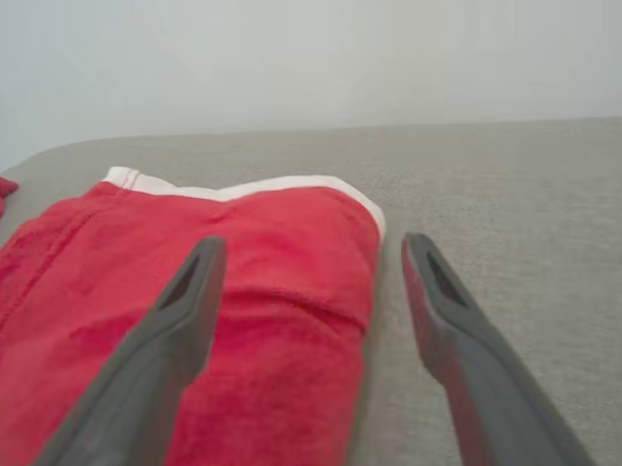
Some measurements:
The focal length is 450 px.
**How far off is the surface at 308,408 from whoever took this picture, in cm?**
About 14.1 centimeters.

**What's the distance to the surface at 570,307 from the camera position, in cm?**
Its depth is about 17.7 centimeters.

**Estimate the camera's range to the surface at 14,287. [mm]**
Maybe 187 millimeters.

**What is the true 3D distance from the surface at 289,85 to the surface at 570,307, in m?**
0.466 meters

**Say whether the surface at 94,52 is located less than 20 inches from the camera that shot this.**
No

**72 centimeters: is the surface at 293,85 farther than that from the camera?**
No

